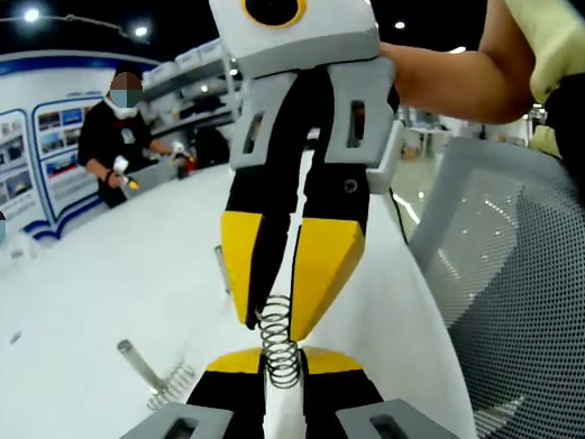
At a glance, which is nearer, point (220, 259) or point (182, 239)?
point (220, 259)

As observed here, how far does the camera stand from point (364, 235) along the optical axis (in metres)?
0.089

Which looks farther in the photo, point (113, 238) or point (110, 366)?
point (113, 238)

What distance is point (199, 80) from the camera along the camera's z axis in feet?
7.604

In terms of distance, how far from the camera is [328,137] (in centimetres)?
9.3

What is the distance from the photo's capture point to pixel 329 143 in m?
0.092

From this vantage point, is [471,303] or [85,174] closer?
[471,303]

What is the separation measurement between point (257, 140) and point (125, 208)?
107.5 cm

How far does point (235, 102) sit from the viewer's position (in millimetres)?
1918

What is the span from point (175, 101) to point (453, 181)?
3661mm

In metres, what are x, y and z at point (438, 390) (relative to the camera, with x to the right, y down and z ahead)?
(0.109, 0.119, 0.114)

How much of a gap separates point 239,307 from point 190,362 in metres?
0.136

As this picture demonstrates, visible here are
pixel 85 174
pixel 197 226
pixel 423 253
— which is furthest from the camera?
pixel 85 174

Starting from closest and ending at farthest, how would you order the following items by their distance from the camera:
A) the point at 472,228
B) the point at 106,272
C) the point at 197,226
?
the point at 472,228 < the point at 106,272 < the point at 197,226

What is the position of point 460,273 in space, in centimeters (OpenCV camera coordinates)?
(19.6, 5.8, 22.0)

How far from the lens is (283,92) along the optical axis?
11.0cm

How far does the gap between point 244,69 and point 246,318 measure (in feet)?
0.418

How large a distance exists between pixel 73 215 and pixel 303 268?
2.493 meters

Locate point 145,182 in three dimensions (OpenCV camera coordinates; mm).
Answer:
(-904, -246, 1263)

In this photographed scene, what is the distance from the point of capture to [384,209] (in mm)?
438

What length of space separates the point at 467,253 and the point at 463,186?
8.1 cm

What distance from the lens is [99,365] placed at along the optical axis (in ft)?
0.491

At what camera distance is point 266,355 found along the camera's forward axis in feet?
0.308
